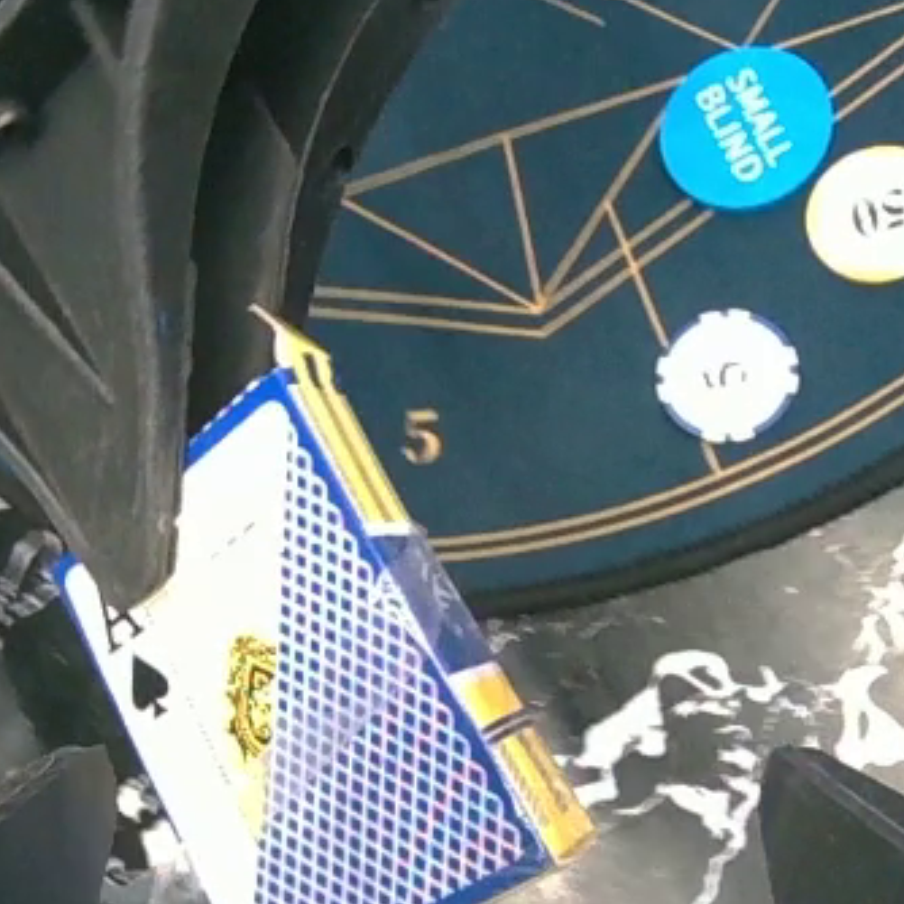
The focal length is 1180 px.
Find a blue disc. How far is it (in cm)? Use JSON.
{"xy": [748, 112], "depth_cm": 34.7}
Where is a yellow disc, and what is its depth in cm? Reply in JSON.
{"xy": [883, 201], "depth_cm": 33.6}
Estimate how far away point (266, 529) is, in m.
0.191
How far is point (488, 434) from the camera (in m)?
0.366
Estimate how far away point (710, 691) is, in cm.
34.3
